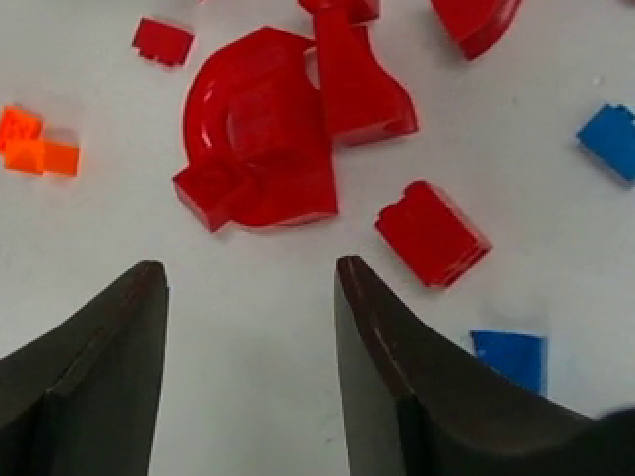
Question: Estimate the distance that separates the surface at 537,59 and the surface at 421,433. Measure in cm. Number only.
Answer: 13.6

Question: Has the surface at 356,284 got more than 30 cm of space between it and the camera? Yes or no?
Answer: no

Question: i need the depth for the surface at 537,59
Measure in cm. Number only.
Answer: 18.4

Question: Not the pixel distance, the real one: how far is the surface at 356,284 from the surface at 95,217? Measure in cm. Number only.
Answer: 13.2

